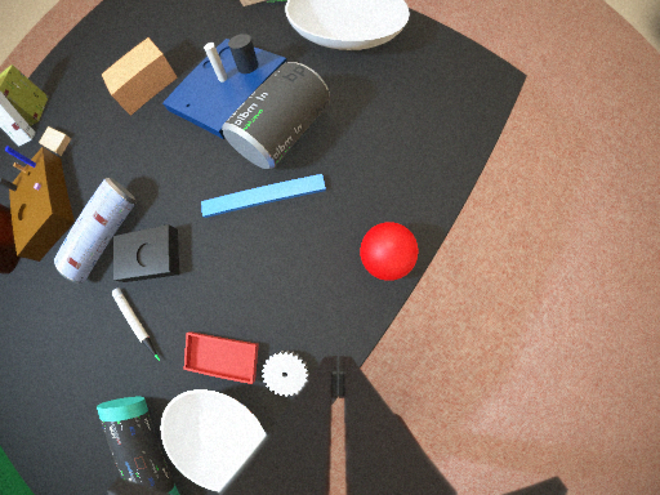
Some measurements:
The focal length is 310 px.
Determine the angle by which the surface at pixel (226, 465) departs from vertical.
45 degrees
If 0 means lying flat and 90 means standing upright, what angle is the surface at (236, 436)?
0 degrees
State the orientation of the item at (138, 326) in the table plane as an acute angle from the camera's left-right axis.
48 degrees
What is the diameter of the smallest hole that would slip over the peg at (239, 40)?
0.03 m
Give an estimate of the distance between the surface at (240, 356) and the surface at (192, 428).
0.11 m
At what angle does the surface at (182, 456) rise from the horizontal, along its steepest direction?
63 degrees
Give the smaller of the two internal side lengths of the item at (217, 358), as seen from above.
0.04 m
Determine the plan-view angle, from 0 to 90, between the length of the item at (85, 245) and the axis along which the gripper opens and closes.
53 degrees
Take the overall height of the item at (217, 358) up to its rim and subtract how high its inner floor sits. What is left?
0.01 m
